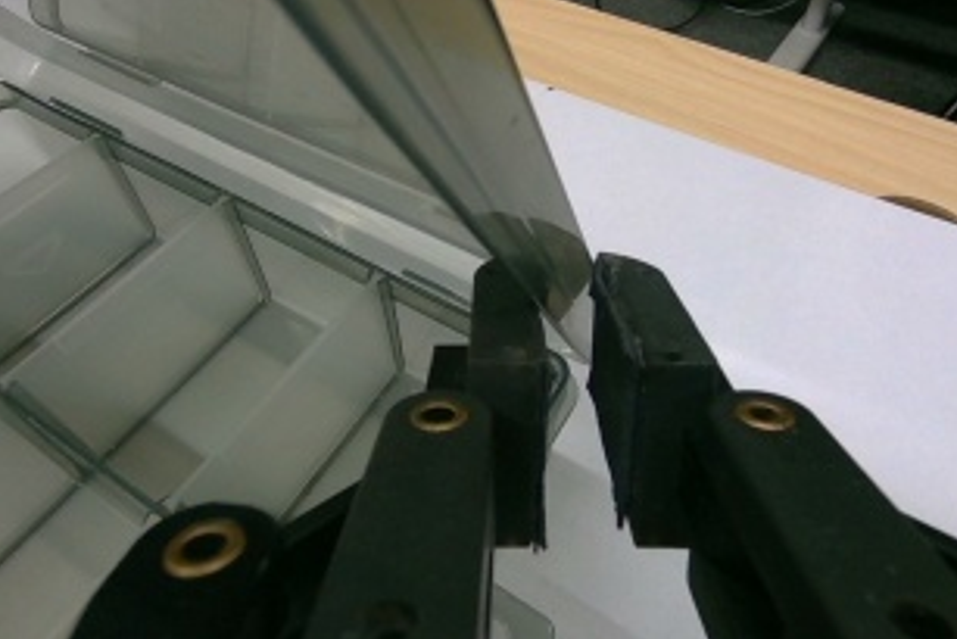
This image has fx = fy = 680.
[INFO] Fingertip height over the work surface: 7 centimeters
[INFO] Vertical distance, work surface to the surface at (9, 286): 2 centimeters
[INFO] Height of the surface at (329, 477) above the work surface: 0 centimeters
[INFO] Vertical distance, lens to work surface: 16 centimeters
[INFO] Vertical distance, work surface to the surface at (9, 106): 4 centimeters
